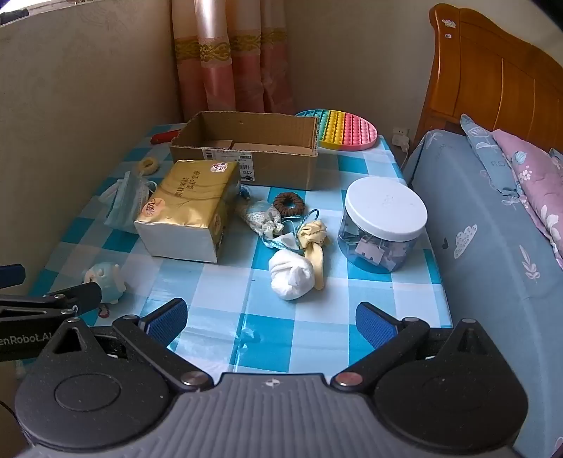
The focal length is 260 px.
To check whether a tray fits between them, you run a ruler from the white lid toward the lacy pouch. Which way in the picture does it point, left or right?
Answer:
left
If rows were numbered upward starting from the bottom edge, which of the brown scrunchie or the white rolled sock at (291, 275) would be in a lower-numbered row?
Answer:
the white rolled sock
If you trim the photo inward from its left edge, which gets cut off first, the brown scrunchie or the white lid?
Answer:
the brown scrunchie
